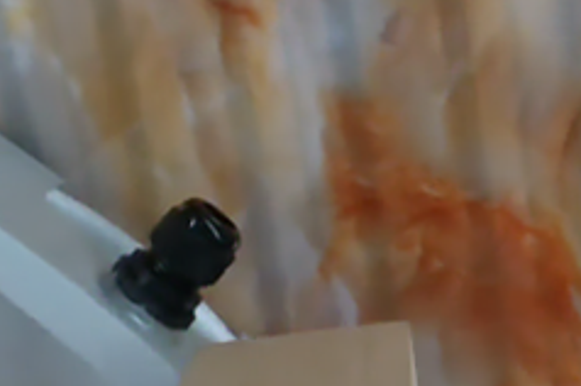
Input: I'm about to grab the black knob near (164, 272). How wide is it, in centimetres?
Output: 2.2 centimetres
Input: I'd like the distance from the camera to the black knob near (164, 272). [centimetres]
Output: 32.9 centimetres
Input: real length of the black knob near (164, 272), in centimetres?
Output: 3.6 centimetres
